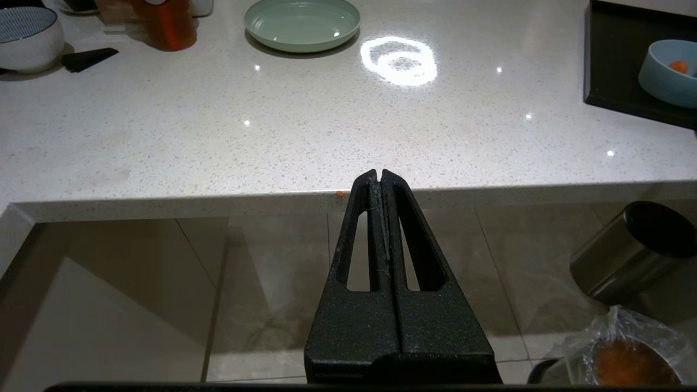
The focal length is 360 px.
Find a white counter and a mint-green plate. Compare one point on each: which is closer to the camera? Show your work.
White counter: at (272, 136), depth: about 44.7 cm
Mint-green plate: at (303, 23), depth: about 63.4 cm
Compare the depths: 44.7 < 63.4
Closer to the camera: white counter
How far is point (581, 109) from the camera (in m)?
0.508
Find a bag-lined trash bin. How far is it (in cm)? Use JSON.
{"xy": [626, 359], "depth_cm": 85.5}
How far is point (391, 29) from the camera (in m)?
0.643
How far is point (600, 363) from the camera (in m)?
0.830
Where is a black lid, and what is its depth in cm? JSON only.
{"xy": [662, 228], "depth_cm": 107.4}
